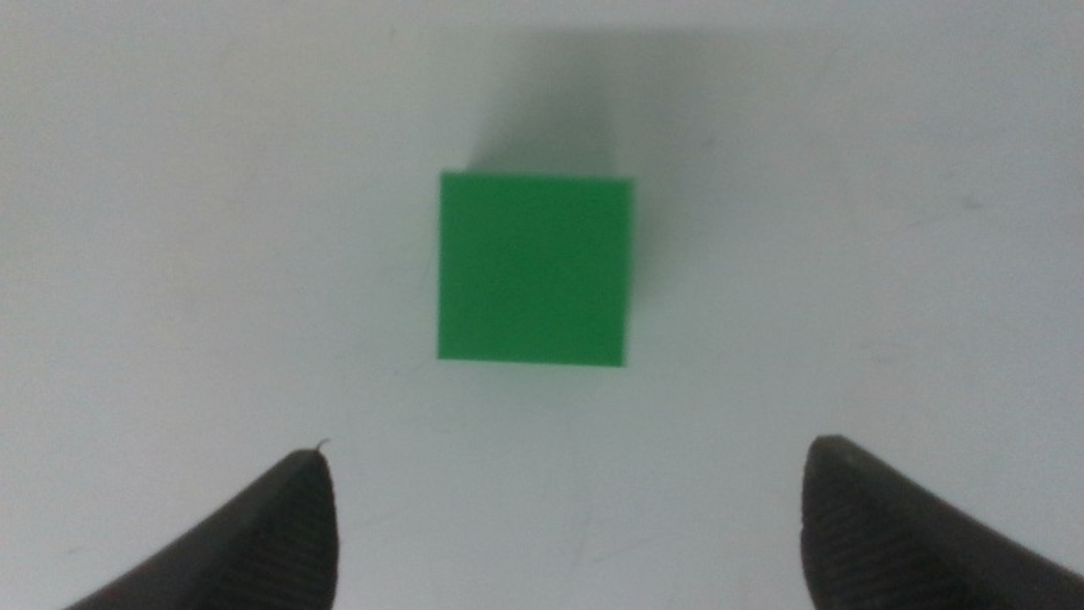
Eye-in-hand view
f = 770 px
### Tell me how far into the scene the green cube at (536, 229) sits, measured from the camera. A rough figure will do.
It's about 8 in away.

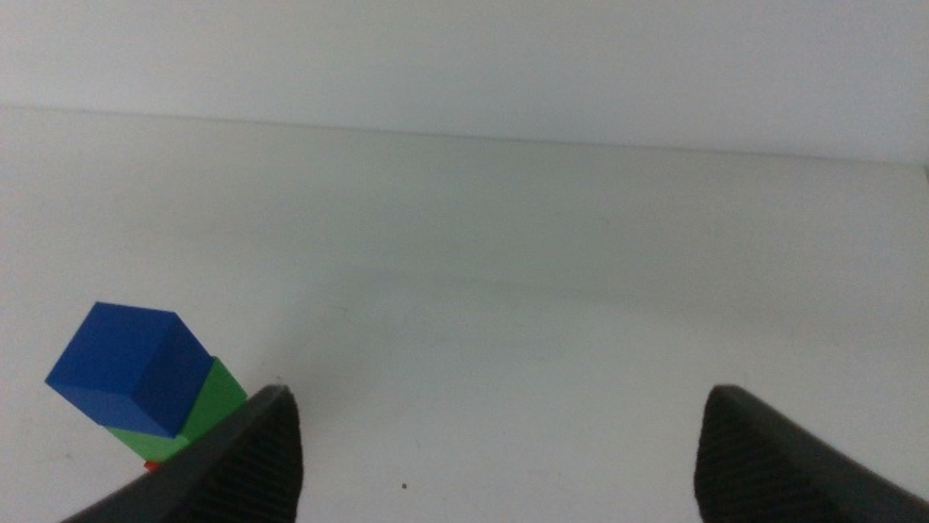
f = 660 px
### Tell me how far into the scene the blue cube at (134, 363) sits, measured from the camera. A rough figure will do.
It's about 13 in away.

